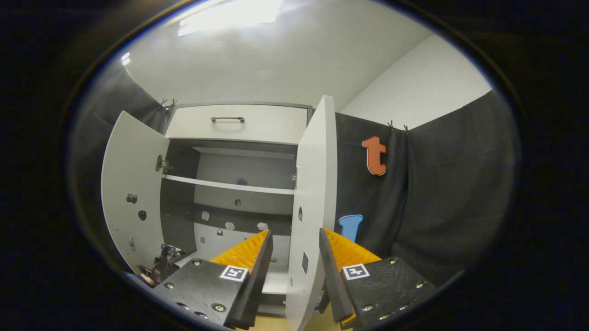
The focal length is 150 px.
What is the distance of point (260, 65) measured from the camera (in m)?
1.370

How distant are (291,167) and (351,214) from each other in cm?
45.3

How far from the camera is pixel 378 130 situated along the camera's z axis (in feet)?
2.865

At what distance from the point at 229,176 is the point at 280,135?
0.394m

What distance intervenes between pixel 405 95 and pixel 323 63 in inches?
41.53

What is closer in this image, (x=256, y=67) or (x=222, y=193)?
(x=222, y=193)

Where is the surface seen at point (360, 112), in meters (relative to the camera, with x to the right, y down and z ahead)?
(0.909, -0.891, 1.800)

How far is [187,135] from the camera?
1.270 ft

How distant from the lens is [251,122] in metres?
0.426

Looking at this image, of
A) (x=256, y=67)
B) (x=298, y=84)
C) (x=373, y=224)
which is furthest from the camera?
(x=298, y=84)

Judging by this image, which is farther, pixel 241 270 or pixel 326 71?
pixel 326 71

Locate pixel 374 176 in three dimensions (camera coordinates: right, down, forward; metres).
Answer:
(0.473, 0.054, 0.790)

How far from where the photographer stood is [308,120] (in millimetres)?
452

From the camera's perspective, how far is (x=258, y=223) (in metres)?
0.642

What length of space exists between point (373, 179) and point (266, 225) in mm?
664

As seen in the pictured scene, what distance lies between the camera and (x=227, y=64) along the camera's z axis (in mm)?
1240

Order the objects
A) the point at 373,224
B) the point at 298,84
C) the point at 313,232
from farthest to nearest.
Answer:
the point at 298,84 → the point at 373,224 → the point at 313,232

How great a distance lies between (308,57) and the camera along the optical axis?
127.8 centimetres

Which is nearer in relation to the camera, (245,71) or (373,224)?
(373,224)

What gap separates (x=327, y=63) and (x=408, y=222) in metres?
2.016

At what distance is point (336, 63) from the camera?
1350 mm

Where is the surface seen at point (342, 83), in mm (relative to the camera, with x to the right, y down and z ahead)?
(679, -1384, 1723)

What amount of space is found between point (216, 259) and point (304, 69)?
2.086 metres
